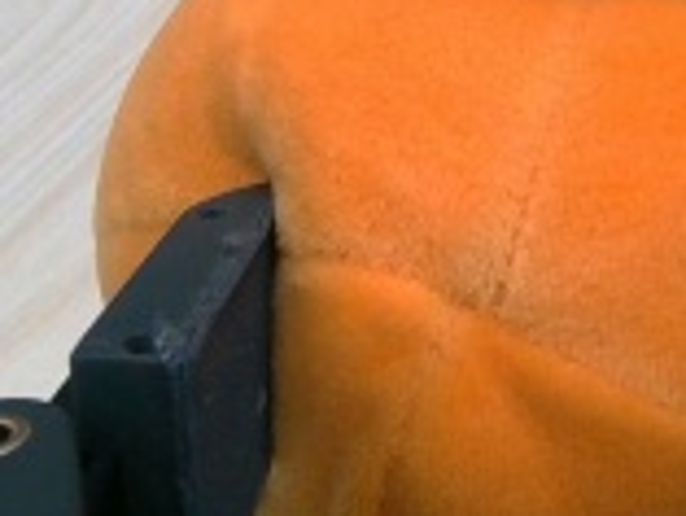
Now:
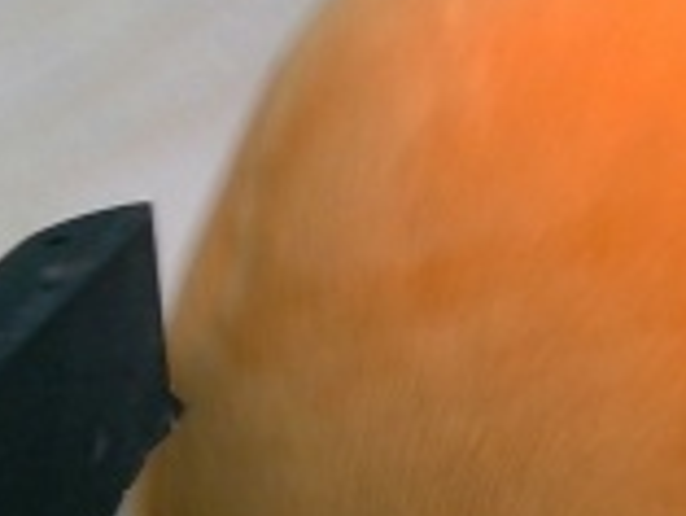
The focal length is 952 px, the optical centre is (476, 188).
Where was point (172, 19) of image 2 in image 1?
[37, 213]
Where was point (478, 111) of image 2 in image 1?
hidden
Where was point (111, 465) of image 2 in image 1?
on the gripper
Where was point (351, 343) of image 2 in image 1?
out of view
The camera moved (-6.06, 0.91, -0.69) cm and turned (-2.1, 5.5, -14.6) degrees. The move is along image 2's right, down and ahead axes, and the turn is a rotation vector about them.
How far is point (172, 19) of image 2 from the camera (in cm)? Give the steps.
Same point in image 1: (37, 213)
Lens distortion: small
With the camera's turn undone = (37, 213) rotated by (2.1, -5.5, 14.6) degrees = (-66, 49)
Shift in x = -66 - 172 = -238 px
Pixels from centre = -66 - 476 = -542 px
Depth = (focal length * move right - pixels from centre * move ahead) / shift = (952 * (-6.06) - (-542) * (-0.69)) / (-238) = (-5769.12 - 373.98) / (-238) = -6143.1 / (-238) = 25.8 cm
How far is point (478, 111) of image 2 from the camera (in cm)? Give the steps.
Same point in image 1: hidden, so can't triangulate
Depth by eye ~ 10.2 cm
